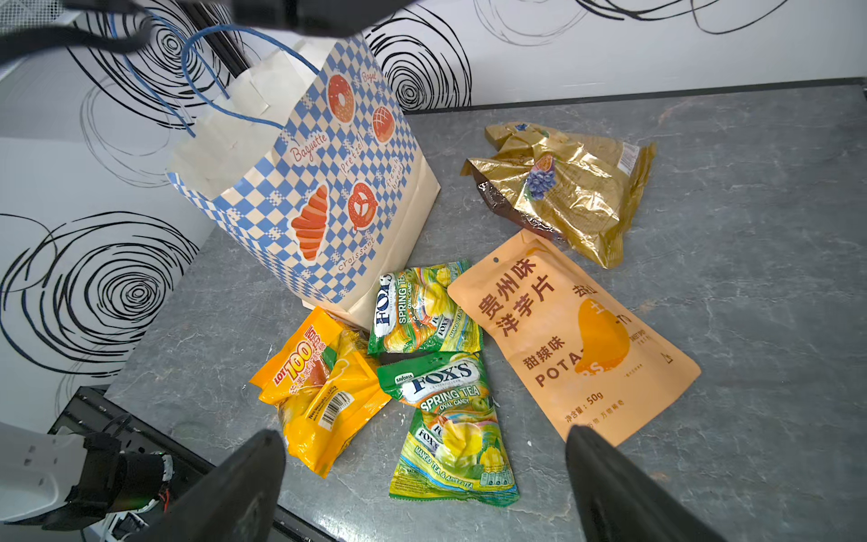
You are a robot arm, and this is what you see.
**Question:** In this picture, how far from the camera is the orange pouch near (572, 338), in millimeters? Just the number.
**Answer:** 345

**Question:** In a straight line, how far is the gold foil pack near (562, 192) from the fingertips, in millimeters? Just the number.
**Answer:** 408

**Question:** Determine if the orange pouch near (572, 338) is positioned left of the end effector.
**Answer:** Nope.

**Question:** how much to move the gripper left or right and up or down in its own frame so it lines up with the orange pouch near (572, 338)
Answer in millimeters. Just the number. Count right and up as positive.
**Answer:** [173, -134]

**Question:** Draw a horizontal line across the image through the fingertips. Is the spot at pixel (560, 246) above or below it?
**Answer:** Above.

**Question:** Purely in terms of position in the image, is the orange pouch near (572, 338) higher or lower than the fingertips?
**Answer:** Higher.

